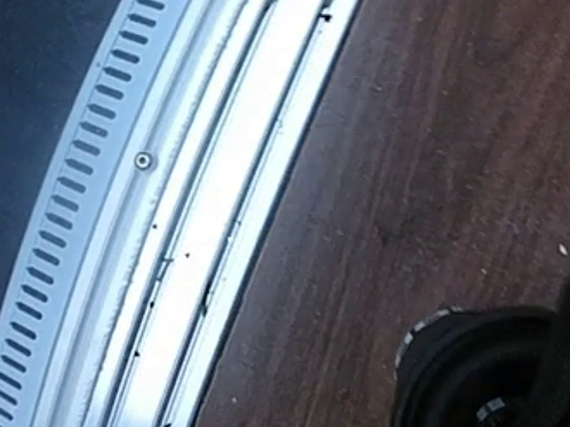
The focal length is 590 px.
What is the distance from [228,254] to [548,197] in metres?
0.177

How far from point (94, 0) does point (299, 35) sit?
0.124 metres

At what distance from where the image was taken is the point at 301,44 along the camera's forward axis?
0.312m

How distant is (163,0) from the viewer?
0.316m

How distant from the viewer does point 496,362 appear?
184 mm

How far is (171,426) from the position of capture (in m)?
0.308

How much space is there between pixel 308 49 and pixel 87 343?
0.203m

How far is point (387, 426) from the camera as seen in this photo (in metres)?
0.301

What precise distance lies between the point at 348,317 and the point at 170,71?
16.4 cm

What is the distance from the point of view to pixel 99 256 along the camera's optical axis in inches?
12.29

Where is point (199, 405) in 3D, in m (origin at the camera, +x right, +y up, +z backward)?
(-0.048, -0.105, -0.308)

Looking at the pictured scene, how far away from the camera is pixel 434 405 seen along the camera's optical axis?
185mm

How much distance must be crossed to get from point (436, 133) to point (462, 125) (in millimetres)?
15

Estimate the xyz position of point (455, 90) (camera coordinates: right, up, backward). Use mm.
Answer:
(92, 67, -306)

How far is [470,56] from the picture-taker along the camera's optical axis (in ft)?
1.004

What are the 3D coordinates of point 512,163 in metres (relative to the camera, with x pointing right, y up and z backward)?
(0.123, 0.027, -0.302)

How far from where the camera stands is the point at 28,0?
321mm

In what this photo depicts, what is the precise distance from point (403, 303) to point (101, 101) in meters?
0.200
